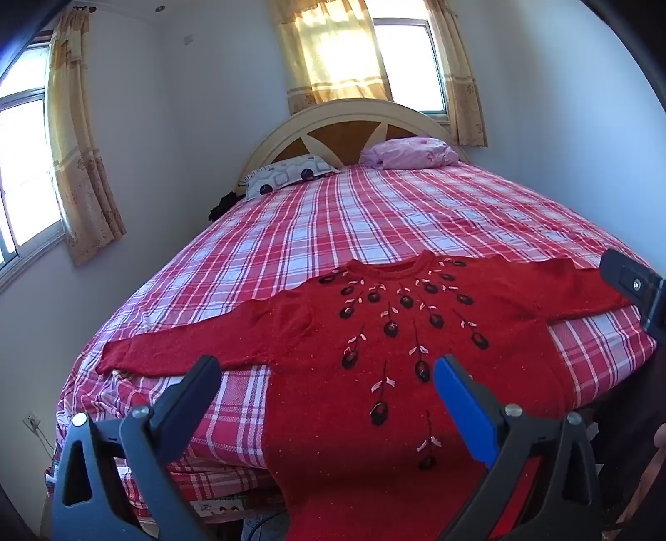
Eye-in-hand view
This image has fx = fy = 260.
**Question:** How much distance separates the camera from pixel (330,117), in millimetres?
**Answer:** 1704mm.

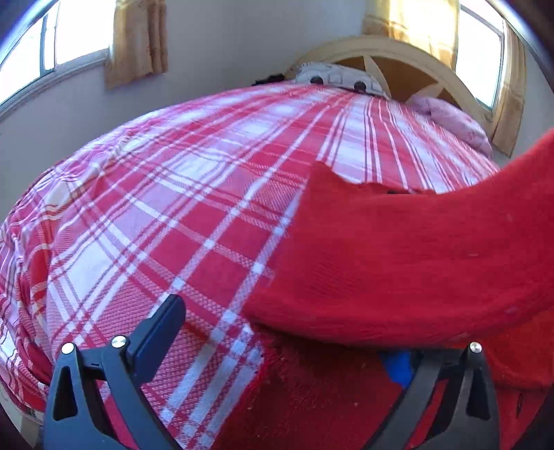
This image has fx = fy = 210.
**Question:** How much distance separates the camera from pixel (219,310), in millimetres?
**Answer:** 124mm.

